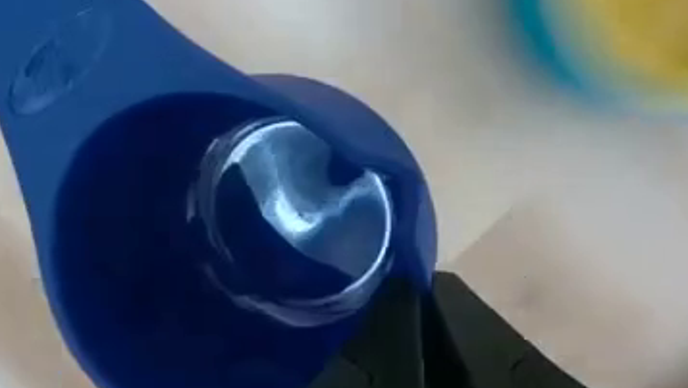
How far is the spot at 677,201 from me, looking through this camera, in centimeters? 22.7 centimeters
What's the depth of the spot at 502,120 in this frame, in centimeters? 21.6 centimeters
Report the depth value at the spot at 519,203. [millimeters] 220 millimeters
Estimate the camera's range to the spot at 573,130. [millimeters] 218 millimeters
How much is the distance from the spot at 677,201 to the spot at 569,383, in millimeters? 188 millimeters
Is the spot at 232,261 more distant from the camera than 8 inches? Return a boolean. False
